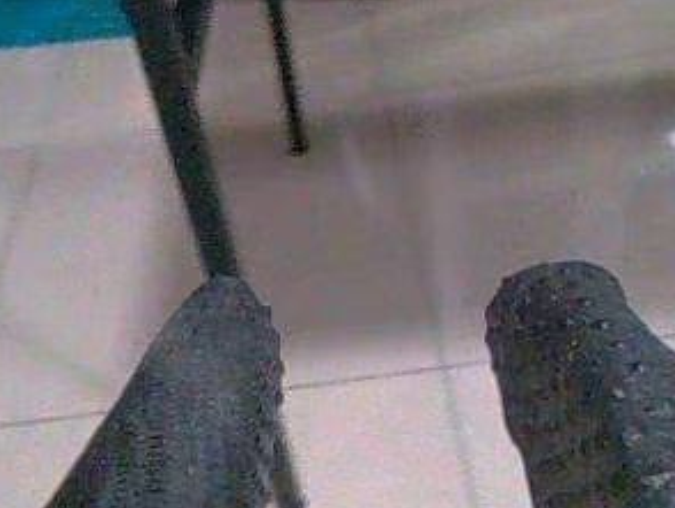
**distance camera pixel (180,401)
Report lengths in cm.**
6.8 cm.

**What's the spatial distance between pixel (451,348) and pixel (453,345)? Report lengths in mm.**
4 mm.

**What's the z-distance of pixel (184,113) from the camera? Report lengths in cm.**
65.7 cm.

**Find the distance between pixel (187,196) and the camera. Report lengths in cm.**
69.1 cm.

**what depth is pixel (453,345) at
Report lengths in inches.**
40.9 in.

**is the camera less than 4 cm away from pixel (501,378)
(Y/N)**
N.

